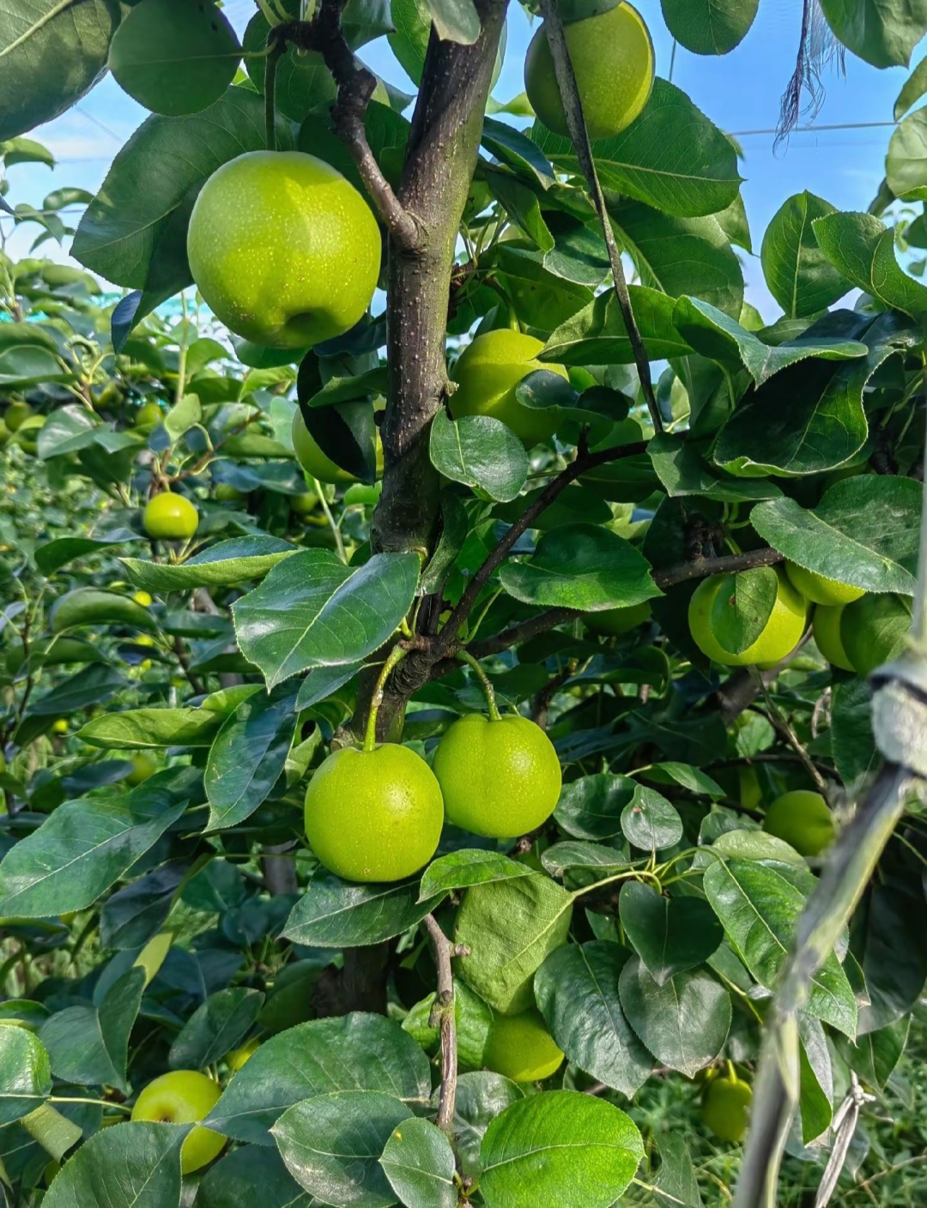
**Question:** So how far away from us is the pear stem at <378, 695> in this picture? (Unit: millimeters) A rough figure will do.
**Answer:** Approx. 521 mm

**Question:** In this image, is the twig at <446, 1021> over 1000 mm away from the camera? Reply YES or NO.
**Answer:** NO

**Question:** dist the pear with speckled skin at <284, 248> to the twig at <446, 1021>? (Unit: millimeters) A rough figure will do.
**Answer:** Approx. 343 mm

